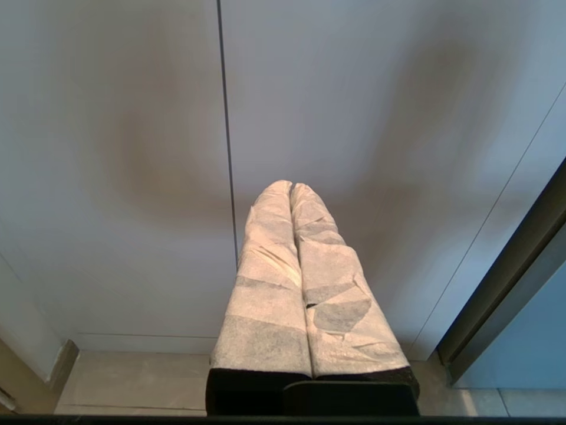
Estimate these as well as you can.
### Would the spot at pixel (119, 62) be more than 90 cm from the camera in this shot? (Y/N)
N.

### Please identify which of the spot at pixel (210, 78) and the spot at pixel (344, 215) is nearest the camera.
spot at pixel (210, 78)

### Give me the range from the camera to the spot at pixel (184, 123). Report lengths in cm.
55.6

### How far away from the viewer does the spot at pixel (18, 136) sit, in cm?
55.0

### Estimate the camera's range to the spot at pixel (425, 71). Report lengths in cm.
52.0

